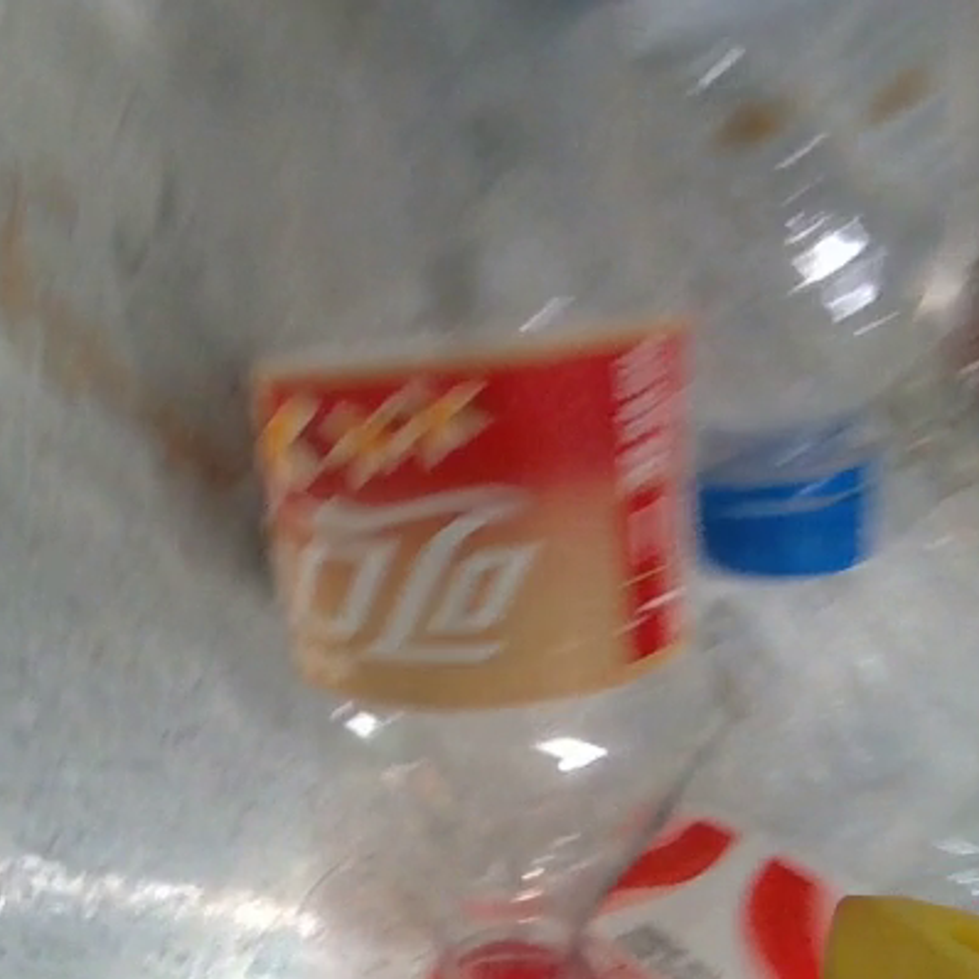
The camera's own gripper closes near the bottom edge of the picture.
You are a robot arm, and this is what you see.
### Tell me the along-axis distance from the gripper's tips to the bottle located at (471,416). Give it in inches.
1.7 inches

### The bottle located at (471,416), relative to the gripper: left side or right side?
Right

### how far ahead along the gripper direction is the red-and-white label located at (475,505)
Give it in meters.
0.043 meters

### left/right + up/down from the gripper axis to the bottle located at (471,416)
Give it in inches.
Right: 0.5 inches, then up: 1.6 inches

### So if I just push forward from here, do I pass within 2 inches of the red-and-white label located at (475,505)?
Yes

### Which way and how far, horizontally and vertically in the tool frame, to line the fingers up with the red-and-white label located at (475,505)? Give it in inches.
Right: 0.5 inches, then up: 1.2 inches

